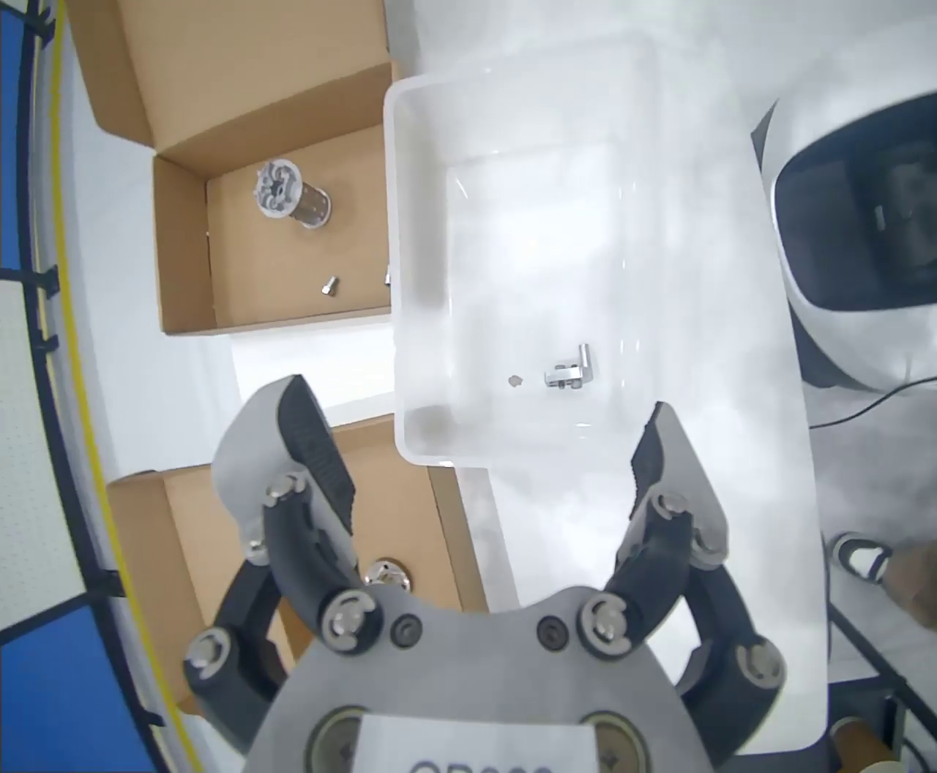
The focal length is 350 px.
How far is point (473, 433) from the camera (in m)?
0.338
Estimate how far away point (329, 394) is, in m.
0.394
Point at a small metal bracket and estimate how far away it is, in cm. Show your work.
Position in the image: (574, 374)
Endpoints: (554, 387), (590, 358)
Apparent size = sqrt((590 - 554)^2 + (387 - 358)^2) = 46 px
Physical size ≈ 4.2 cm
Distance from the camera = focal length * physical size / apparent size = 350 * 4.2 / 46 = 32.0 cm
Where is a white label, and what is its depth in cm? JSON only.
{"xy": [392, 744], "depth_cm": 4.7}
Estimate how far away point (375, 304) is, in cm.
37.5
